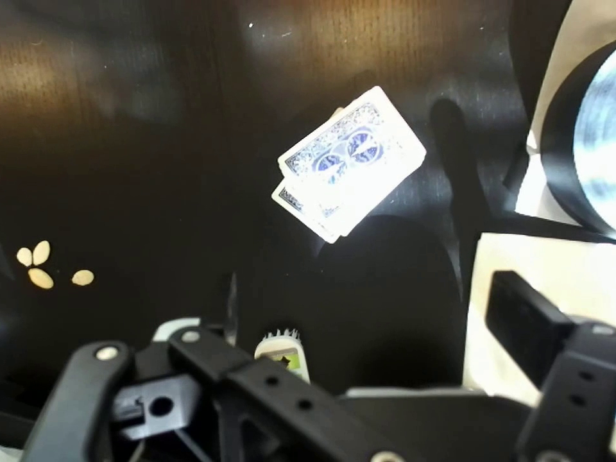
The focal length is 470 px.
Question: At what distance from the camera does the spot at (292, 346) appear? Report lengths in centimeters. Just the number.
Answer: 36.1

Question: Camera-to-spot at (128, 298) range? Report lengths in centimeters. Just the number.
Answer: 38.3

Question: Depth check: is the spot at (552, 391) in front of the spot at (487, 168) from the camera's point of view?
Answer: yes

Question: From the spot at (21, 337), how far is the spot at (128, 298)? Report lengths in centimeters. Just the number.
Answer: 10.1

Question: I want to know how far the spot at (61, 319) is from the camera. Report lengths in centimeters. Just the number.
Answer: 38.5

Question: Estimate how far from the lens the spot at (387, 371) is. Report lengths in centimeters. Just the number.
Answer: 39.2

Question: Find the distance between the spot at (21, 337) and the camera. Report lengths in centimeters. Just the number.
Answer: 38.7

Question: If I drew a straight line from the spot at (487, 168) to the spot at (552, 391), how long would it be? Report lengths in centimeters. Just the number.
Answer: 30.5

